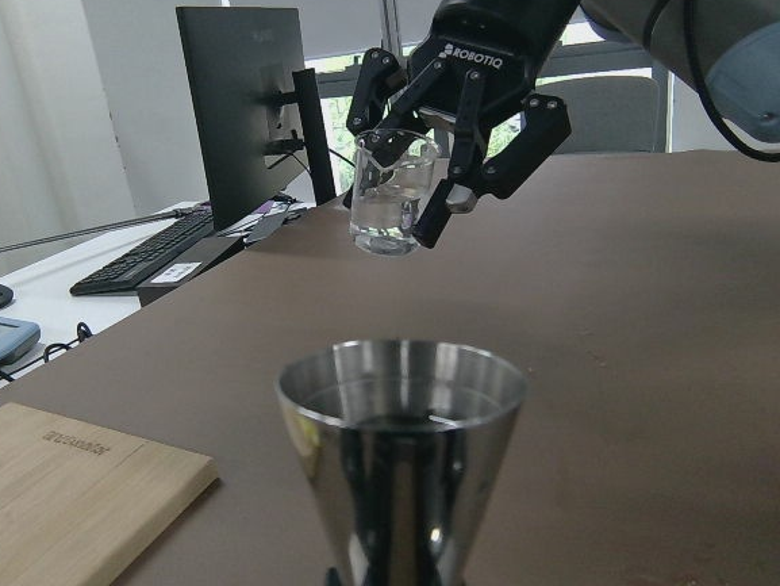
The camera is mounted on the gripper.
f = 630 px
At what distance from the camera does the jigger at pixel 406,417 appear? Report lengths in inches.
7 in.

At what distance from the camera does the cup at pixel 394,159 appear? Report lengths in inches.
14 in.

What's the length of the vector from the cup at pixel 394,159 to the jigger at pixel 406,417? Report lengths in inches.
8 in.

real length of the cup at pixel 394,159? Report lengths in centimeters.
7 cm.

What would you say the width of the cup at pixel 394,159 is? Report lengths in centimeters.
4 cm.

